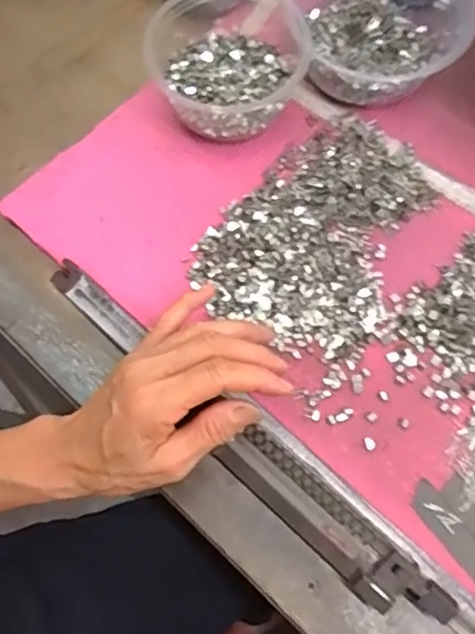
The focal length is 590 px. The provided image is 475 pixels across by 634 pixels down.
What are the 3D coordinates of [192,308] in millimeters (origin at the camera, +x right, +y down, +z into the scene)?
(-28, -5, 363)

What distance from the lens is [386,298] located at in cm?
40.1

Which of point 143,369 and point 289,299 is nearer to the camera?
point 143,369

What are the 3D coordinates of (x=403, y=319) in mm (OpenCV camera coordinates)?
(109, 2, 394)

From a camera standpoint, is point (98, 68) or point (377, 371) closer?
point (377, 371)

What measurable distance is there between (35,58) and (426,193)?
0.340 metres

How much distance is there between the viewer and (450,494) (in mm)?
359

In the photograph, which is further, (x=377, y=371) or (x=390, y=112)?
(x=390, y=112)

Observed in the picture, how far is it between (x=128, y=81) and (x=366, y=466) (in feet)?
1.124

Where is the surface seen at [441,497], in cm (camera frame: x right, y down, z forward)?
(12.0, 10.6, 35.8)

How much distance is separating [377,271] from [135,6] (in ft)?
1.047

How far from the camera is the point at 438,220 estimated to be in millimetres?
423

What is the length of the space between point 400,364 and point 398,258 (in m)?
0.077

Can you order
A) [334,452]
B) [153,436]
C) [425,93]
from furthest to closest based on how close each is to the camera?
[425,93] > [334,452] > [153,436]

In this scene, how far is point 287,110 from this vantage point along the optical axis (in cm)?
44.8

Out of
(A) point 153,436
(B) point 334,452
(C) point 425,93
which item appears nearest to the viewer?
(A) point 153,436

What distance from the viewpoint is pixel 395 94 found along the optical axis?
17.29 inches

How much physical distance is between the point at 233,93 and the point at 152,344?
0.204m

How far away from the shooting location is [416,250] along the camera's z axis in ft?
1.366

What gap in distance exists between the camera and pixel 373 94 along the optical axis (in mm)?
437

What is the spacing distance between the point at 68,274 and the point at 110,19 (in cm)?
25.0

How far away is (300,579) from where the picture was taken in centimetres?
35.1

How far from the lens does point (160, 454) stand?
0.325 metres
